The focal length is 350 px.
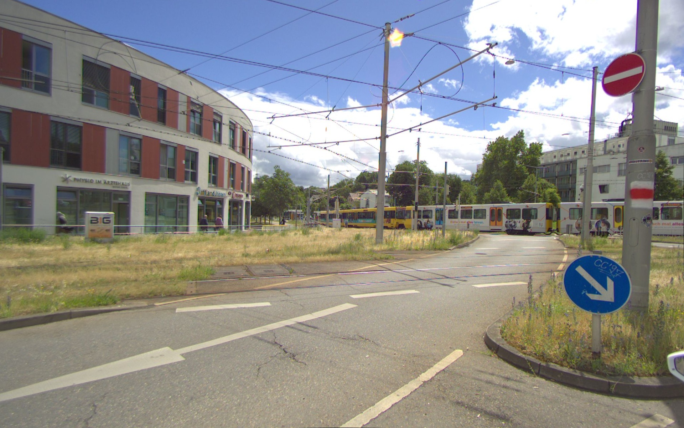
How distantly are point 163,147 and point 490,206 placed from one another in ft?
113

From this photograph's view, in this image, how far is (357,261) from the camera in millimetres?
10636

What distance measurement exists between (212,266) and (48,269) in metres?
3.59

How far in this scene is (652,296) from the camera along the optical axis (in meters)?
5.46

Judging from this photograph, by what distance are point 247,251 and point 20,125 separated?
16869 millimetres

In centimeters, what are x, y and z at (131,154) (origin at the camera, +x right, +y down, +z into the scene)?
(-1508, -423, 2488)

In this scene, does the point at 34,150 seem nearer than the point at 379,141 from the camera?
No

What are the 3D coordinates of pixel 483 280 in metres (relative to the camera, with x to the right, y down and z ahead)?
(3.26, 1.42, 8.20)

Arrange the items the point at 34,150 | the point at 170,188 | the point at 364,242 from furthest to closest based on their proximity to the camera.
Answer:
the point at 170,188
the point at 34,150
the point at 364,242

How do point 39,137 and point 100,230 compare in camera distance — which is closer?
point 100,230

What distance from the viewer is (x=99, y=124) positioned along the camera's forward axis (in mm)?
22595

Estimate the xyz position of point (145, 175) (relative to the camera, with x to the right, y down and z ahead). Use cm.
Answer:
(-1448, -288, 2555)

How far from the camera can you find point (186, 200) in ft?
96.8

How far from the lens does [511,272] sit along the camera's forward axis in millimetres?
9494

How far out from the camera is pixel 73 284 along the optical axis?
23.5 feet

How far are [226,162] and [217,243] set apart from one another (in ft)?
73.3

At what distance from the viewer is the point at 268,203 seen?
150ft

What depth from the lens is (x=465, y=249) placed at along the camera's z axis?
15.7 metres

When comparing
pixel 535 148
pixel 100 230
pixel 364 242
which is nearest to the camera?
pixel 364 242

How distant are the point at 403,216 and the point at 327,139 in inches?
1386

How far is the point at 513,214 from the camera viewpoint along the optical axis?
41.4 m

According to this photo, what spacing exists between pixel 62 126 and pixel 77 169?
2.53 m

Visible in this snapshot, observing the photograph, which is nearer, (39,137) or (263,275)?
(263,275)
